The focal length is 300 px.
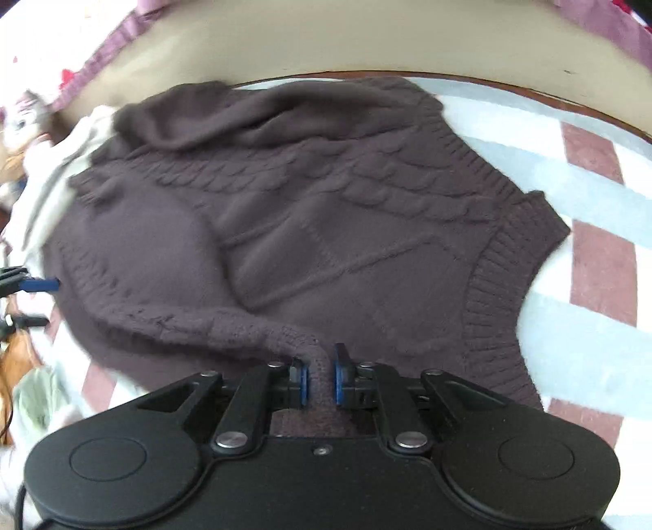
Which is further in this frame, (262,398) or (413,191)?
(413,191)

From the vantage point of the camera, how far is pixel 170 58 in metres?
0.364

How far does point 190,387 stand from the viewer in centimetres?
8.3

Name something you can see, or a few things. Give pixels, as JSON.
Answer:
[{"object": "bedcover", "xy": [591, 253]}, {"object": "dark purple-brown cable-knit sweater", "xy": [326, 228]}]

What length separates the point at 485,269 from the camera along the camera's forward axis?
0.183 meters

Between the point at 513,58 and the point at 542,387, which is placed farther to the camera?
the point at 513,58

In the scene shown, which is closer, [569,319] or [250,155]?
[569,319]

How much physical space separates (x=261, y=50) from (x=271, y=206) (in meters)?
0.275

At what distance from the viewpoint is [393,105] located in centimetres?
23.8

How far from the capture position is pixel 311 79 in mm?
340

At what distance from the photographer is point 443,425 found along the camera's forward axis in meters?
0.069

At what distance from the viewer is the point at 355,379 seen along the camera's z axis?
0.332 feet

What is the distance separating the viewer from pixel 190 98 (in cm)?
36.5

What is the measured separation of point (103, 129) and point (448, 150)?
713 millimetres

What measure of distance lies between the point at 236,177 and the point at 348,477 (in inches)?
10.86

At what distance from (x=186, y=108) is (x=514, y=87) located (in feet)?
1.434

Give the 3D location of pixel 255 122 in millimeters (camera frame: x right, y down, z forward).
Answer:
(-68, -172, 284)

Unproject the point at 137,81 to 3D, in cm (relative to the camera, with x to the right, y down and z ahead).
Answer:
(-37.0, -41.4, 43.0)
